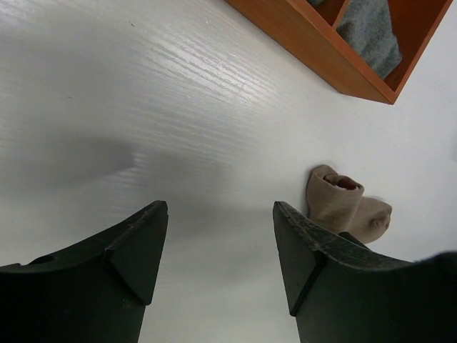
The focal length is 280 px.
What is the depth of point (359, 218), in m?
0.315
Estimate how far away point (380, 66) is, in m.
0.197
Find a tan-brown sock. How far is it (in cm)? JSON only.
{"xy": [333, 205], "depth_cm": 25.1}
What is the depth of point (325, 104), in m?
0.234
